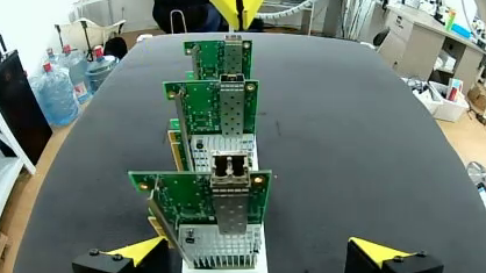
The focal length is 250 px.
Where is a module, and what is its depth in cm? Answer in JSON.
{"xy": [228, 56], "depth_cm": 21.3}
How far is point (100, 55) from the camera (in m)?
1.29
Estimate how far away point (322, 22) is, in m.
2.59
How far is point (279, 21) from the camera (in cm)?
267.9
